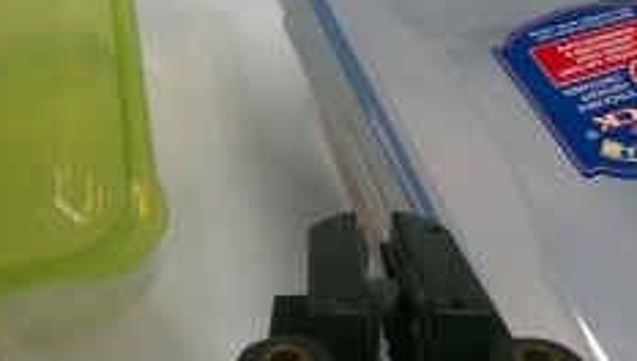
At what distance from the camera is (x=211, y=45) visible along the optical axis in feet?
0.847

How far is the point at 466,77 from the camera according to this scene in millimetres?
148

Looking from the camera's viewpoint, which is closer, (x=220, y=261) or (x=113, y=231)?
(x=113, y=231)

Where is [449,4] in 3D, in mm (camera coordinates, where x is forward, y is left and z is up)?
(164, -35, 47)

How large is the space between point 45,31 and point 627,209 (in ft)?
0.679

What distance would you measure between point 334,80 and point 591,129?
63mm

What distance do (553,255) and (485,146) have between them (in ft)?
0.098

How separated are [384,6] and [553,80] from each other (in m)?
0.050

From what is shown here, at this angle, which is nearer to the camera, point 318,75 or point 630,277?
point 630,277

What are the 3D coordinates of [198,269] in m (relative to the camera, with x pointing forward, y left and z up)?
(0.197, 0.040, -0.030)

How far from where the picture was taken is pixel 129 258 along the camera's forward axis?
5.65 inches

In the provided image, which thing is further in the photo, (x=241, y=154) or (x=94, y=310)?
(x=241, y=154)

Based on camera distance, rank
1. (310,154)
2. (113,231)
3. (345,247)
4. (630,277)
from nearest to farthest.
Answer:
(345,247) → (630,277) → (113,231) → (310,154)

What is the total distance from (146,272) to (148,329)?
0.021 meters

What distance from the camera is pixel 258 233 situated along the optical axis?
20.3 centimetres

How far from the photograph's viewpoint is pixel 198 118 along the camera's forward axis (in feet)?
0.769

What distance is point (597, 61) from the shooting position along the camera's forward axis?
0.484 feet

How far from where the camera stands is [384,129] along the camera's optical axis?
141 mm

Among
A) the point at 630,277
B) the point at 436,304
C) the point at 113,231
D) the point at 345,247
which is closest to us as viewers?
the point at 436,304

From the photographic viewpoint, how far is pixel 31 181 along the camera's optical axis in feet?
0.709

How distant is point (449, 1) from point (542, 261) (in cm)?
8.0

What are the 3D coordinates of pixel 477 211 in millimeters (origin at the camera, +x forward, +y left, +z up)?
(127, -34, -7)

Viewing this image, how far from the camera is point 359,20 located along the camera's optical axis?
164mm
